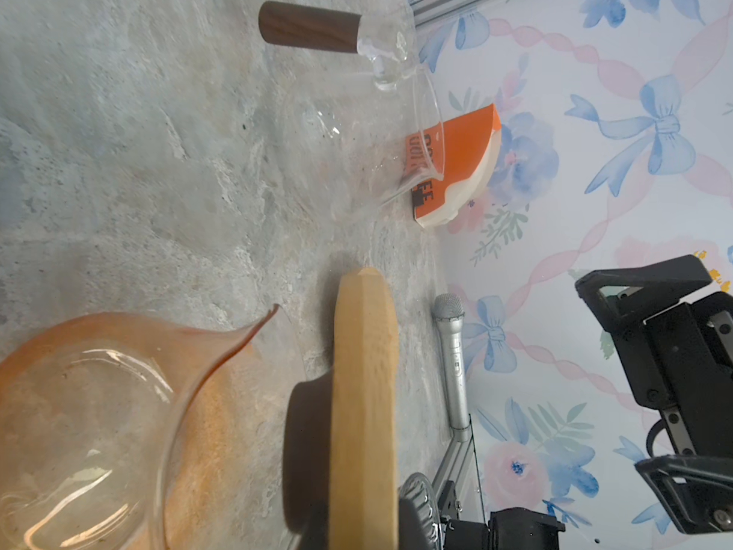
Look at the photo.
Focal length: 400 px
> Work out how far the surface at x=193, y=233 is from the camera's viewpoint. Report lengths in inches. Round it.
9 in
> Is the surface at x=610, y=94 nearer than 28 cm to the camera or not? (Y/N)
N
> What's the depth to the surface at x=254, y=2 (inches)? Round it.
12 in
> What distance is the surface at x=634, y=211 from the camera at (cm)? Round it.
68 cm
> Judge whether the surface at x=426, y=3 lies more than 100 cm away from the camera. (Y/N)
N
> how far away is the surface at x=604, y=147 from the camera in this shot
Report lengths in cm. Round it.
69 cm
